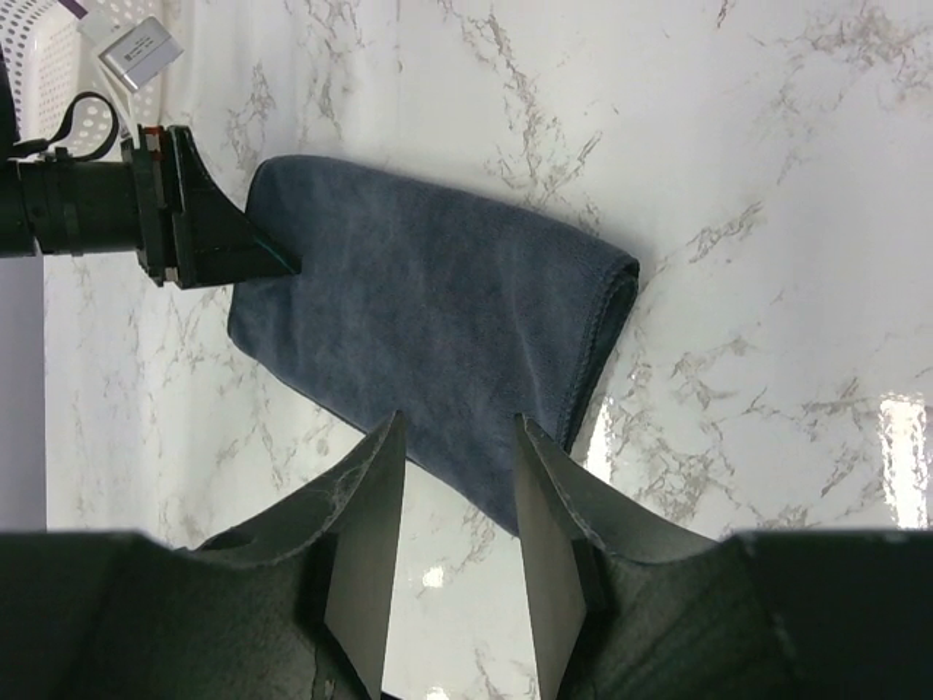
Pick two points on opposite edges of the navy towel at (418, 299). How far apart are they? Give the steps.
True span ≈ 17.4 cm
Opposite edges: (362, 430), (464, 192)
Span in pixels = √((464 − 362)² + (430 − 192)²) = 259 px
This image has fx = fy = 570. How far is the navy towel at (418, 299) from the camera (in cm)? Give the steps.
Distance from the camera = focal length × true span ÷ span in pixels = 570 × 17.4 ÷ 259 = 38.3 cm
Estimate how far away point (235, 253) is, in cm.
38.9
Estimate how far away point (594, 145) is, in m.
0.311
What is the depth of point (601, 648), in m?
0.062
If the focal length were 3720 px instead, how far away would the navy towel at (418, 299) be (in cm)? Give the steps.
Distance from the camera = focal length × true span ÷ span in pixels = 3720 × 17.4 ÷ 259 = 249.9 cm
